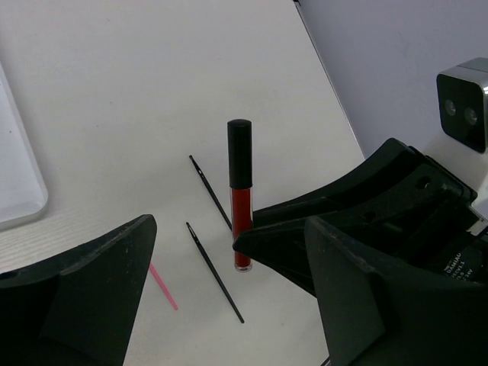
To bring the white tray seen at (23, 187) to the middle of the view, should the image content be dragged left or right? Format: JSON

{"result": "right"}

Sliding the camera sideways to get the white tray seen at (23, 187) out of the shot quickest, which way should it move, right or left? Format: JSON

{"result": "right"}

